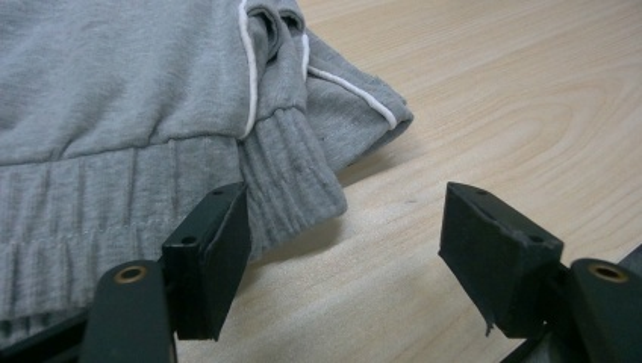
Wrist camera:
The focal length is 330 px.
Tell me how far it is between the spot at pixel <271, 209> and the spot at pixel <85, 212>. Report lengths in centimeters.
5.1 cm
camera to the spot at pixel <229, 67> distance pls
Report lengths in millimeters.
125 mm
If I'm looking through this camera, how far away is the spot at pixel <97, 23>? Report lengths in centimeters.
13.4 cm
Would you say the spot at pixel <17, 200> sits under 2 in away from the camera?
no
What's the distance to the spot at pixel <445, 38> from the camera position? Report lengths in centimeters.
20.3 cm
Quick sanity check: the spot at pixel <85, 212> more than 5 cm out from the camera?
yes
